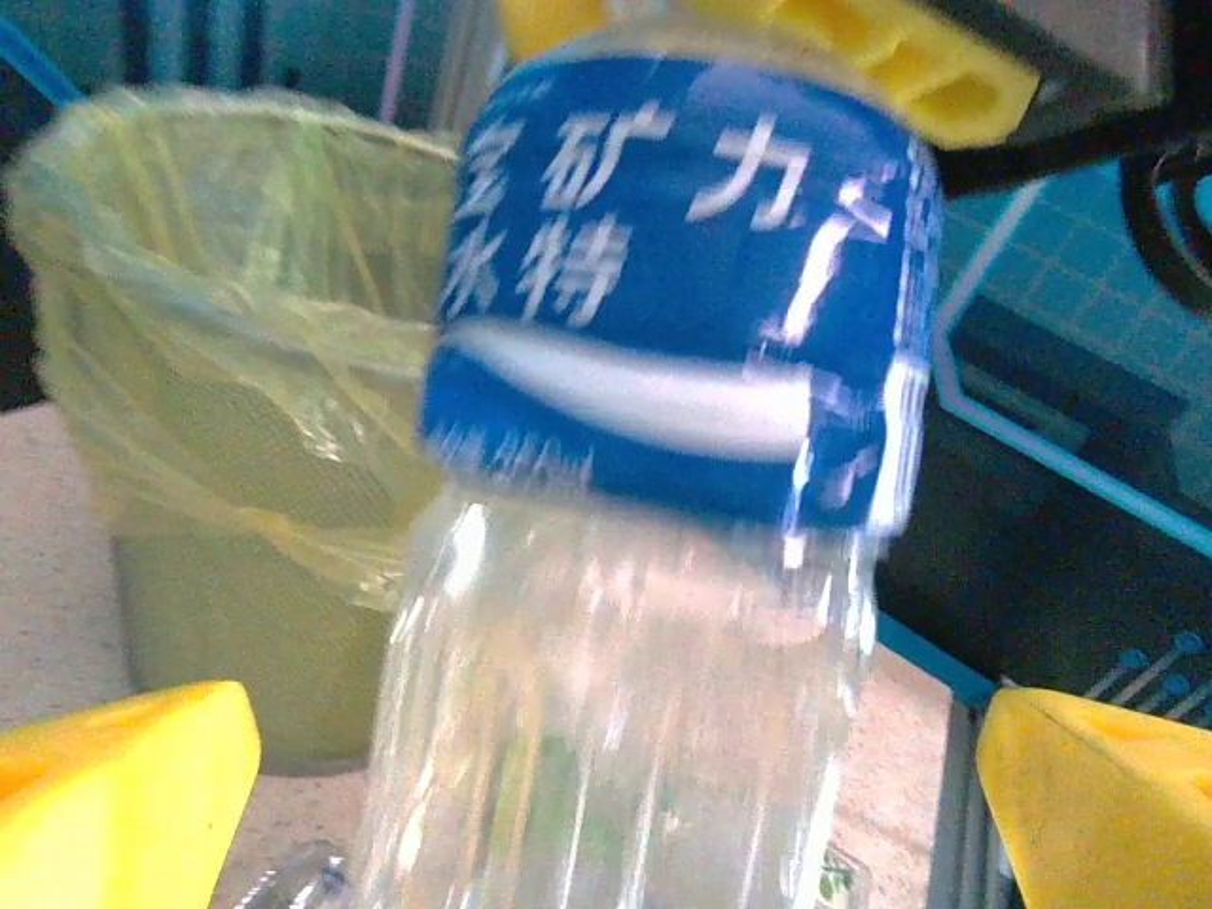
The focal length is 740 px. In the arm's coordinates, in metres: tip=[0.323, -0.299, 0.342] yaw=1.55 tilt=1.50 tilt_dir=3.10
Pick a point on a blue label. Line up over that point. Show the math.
Blue label: at (688, 285)
Going straight down, the gripper lands at: (615, 724)
Gap right in the picture ~ -0.012 m (measured parallel to the ground, though from here the point appears right of the landing spot)
Gap up in the picture ~ 0.007 m
Picture right, in the arm's axes = (cos(yaw), sin(yaw)) = (cos(1.55), sin(1.55)) = (0.021, 1.000)
Picture up, in the arm's axes = (-sin(yaw), cos(yaw)) = (-1.000, 0.021)
Move = gap right * picture right + gap up * picture up = -0.012 * (0.021, 1.000) + 0.007 * (-1.000, 0.021) = (-0.007, -0.012) m
New position = tip + move = (0.323, -0.299) + (-0.007, -0.012) = (0.316, -0.311) m
Length of the move = sqrt((-0.007)**2 + (-0.012)**2) = 0.014 m
Lined up before the move (within 0.02 m)? 0.014 < 0.02, so yes
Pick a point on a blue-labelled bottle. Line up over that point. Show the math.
Blue-labelled bottle: at (675, 383)
Going straight down, the gripper lands at: (615, 724)
Gap right in the picture ~ -0.010 m (measured parallel to the ground, though from here the point appears right of the landing spot)
Gap up in the picture ~ 0.003 m
Picture right, in the arm's axes = (cos(yaw), sin(yaw)) = (cos(1.55), sin(1.55)) = (0.021, 1.000)
Picture up, in the arm's axes = (-sin(yaw), cos(yaw)) = (-1.000, 0.021)
Move = gap right * picture right + gap up * picture up = -0.010 * (0.021, 1.000) + 0.003 * (-1.000, 0.021) = (-0.003, -0.010) m
New position = tip + move = (0.323, -0.299) + (-0.003, -0.010) = (0.320, -0.309) m
Length of the move = sqrt((-0.003)**2 + (-0.010)**2) = 0.010 m
Lined up before the move (within 0.02 m)? 0.010 < 0.02, so yes
